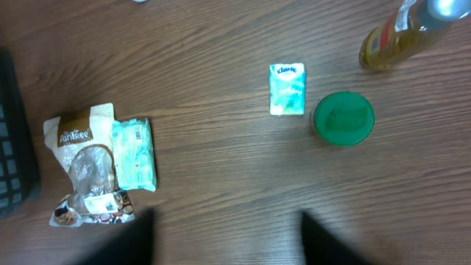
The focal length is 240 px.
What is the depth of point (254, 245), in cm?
40.6
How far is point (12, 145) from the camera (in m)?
0.460
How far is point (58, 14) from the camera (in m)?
0.465
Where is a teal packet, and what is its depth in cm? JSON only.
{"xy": [133, 147], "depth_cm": 42.0}
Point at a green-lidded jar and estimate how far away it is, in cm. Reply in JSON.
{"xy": [342, 115], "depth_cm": 28.0}
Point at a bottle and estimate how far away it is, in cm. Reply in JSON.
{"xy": [417, 24], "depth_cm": 20.8}
